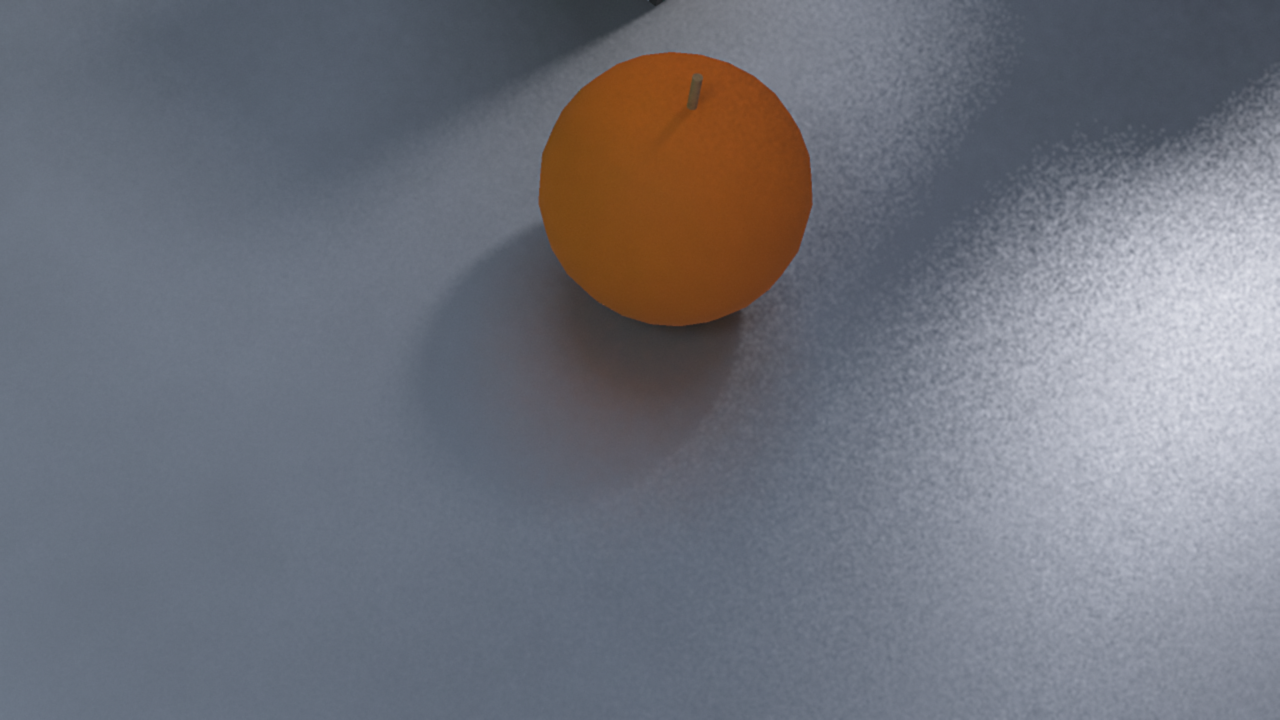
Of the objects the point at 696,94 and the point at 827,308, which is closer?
the point at 696,94

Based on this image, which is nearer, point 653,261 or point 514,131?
point 653,261

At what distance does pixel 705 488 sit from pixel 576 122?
3.75 inches

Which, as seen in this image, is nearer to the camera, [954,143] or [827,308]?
[827,308]

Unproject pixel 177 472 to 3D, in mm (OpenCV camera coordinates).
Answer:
(-111, 27, 410)

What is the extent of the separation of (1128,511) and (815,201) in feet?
0.393

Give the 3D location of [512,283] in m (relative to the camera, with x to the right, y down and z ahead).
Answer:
(-0.034, -0.020, 0.450)

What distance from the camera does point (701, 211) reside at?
0.400 meters

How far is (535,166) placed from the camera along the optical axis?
472 mm

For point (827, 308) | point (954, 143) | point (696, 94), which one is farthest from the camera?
point (954, 143)

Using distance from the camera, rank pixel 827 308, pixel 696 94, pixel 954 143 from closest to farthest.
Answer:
pixel 696 94
pixel 827 308
pixel 954 143

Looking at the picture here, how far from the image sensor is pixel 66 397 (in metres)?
0.418

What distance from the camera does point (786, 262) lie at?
0.423 m

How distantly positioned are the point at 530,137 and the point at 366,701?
0.559 feet

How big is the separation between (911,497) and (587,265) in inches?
3.94

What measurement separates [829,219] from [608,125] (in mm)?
92

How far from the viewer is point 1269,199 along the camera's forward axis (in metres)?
0.495

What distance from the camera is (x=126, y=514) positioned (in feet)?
1.322

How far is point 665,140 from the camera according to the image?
401mm

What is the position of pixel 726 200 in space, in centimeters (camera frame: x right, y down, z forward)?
(2.0, -3.7, 40.1)

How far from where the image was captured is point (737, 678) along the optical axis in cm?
39.7

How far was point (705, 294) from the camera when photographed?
1.354 ft

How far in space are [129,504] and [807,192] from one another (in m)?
0.179
